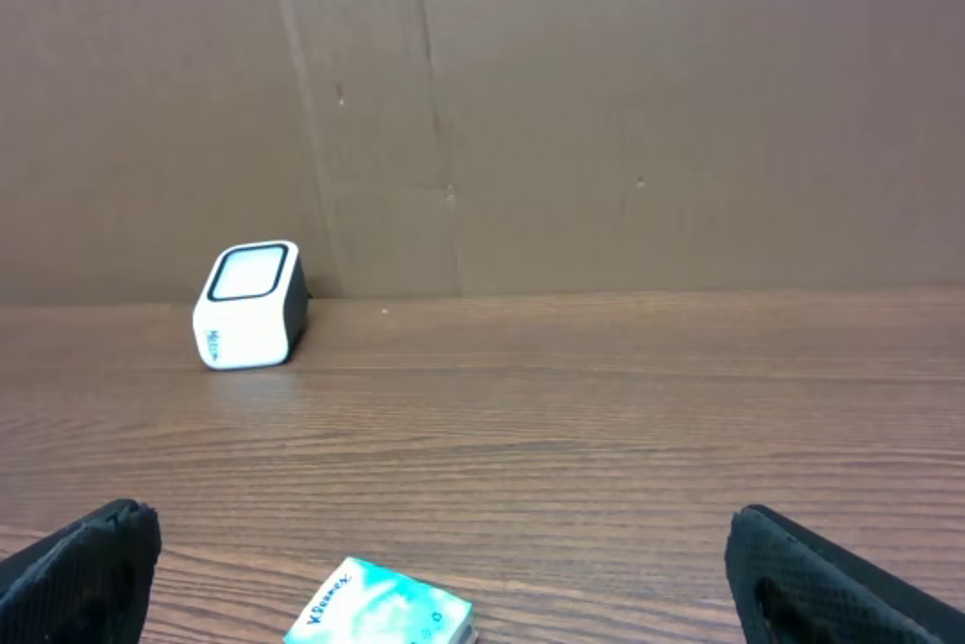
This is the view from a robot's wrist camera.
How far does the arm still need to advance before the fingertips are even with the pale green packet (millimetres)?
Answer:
114
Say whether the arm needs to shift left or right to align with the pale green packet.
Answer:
left
